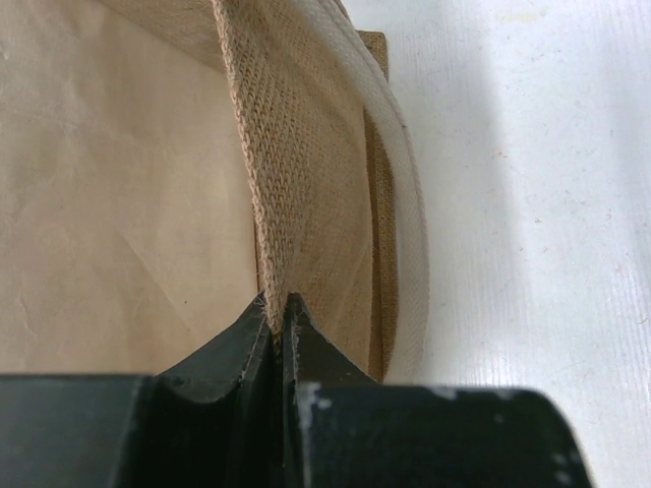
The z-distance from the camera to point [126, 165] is 11.4in.
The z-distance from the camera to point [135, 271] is 11.3in.
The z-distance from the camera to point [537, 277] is 11.6in.
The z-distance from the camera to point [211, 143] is 13.8in.
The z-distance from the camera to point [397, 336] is 12.4in.
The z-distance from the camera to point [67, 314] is 9.6in.
